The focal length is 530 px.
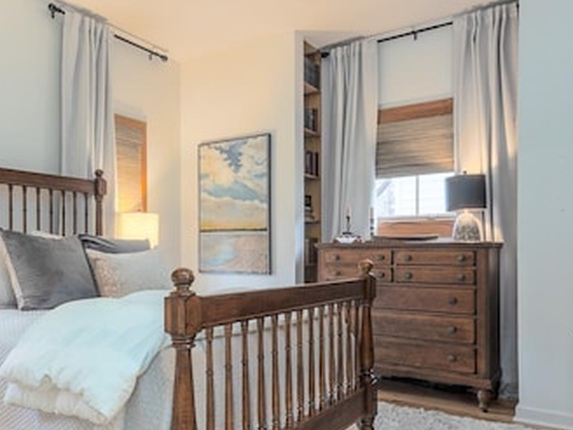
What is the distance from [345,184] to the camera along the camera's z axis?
471 centimetres

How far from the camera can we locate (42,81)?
3.63 meters

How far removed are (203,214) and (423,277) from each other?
6.75ft

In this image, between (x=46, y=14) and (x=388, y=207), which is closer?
(x=46, y=14)

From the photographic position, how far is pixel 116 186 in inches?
167

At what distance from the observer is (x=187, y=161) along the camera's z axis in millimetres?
5044

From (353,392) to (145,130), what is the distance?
3.06m

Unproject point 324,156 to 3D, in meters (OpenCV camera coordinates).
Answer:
(0.30, -0.51, 4.92)

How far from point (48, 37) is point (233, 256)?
2295mm

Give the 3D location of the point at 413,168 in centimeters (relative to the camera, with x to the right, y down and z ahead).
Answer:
(97, -36, 452)

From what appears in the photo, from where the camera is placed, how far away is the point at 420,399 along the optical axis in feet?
12.6

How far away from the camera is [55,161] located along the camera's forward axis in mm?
3688

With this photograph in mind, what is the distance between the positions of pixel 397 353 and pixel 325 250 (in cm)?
90

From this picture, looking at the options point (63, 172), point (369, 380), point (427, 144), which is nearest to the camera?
point (369, 380)

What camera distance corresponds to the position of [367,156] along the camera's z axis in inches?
183

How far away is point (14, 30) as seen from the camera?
11.3ft

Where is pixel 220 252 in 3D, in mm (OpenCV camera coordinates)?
(-610, 345, 4788)

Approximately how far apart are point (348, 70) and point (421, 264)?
1884 mm

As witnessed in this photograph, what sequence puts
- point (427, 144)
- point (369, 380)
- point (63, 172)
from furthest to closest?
point (427, 144), point (63, 172), point (369, 380)

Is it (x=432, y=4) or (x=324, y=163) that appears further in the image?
(x=324, y=163)

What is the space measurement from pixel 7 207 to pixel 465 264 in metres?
3.02

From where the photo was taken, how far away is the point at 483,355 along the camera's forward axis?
3614 millimetres

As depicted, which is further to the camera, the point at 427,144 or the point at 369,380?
the point at 427,144
